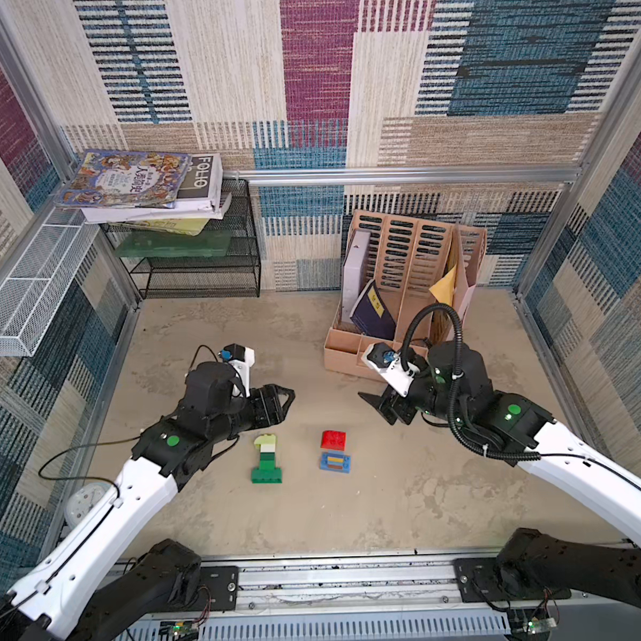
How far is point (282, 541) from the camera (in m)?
0.801
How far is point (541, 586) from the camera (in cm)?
63.0
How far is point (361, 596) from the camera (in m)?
0.744
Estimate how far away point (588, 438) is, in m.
0.986
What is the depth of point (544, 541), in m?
0.643
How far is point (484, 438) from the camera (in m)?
0.519
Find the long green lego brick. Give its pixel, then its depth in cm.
(259, 476), 86.6 cm
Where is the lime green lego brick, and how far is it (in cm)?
(261, 440), 90.9 cm
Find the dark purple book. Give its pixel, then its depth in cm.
(371, 314), 104.3 cm
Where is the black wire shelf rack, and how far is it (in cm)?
(166, 263), 116.9 cm
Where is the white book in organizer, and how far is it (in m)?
(356, 264), 0.997 m
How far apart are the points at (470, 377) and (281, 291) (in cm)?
81.4
